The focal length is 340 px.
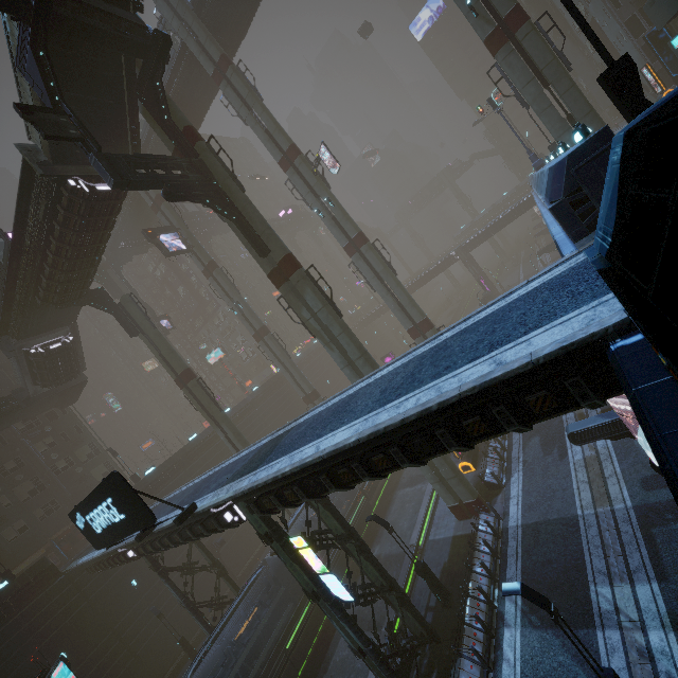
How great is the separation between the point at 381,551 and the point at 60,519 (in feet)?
117

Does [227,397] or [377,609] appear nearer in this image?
[377,609]

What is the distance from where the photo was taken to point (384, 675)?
13344 millimetres

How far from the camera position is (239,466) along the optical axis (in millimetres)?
14227

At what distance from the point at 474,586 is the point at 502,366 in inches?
620

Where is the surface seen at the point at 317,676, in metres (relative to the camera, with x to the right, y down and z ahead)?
(-1.26, 19.60, 19.69)

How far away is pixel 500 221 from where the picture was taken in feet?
175

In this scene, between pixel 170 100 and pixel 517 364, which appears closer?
pixel 517 364

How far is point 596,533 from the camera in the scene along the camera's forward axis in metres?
15.0

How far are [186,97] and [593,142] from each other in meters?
38.4

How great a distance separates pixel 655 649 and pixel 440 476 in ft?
35.5

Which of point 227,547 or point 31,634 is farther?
point 227,547

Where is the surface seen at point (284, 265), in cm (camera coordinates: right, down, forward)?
(-313, -423, 1947)

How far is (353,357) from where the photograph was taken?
1986 centimetres

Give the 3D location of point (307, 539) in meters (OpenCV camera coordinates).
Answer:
(-1.26, 8.07, 13.62)

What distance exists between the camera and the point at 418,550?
22.6 m

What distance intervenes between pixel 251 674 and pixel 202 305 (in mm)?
61100

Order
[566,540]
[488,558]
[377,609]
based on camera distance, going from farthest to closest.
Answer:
1. [377,609]
2. [488,558]
3. [566,540]

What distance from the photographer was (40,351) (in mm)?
29000

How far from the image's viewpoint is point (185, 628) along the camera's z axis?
30828mm

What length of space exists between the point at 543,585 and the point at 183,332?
72.0m

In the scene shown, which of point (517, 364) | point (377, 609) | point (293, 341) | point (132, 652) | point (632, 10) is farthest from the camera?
point (293, 341)

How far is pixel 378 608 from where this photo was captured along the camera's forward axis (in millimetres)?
20938
